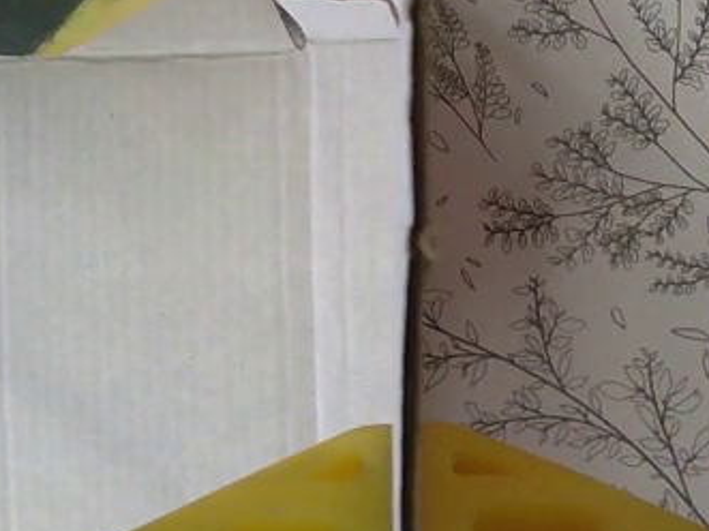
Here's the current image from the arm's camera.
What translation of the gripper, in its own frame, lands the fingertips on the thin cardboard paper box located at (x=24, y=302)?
The fingertips will meet the thin cardboard paper box located at (x=24, y=302) after a gripper-frame move of 0.093 m to the left, 0.052 m down and 0.104 m forward.
